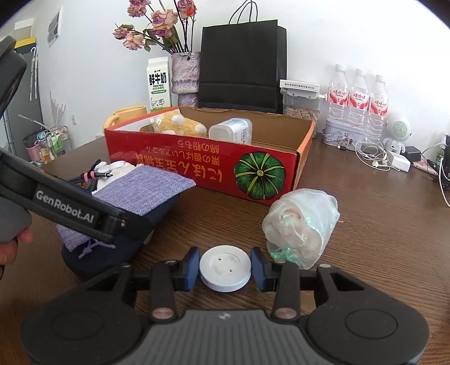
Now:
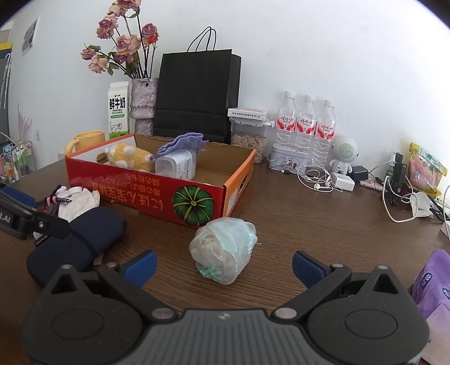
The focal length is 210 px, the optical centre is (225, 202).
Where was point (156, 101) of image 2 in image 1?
[200, 74]
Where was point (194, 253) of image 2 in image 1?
[268, 231]
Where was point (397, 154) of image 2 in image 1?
[447, 137]
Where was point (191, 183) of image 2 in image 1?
[259, 149]
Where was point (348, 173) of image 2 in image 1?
[401, 153]
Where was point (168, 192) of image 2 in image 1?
[230, 160]
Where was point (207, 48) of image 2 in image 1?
[250, 20]
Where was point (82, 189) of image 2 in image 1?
[124, 163]
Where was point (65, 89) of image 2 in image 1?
[99, 72]
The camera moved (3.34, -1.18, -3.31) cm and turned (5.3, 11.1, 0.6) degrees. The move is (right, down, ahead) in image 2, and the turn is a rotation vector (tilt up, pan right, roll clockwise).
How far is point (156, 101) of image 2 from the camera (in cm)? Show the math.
Same point in image 1: (200, 74)
Lens distortion: too large to triangulate
Depth ≈ 60.6 cm
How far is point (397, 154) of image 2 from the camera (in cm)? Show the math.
Same point in image 1: (447, 137)
Lens distortion: too large to triangulate
Depth ≈ 49.6 cm
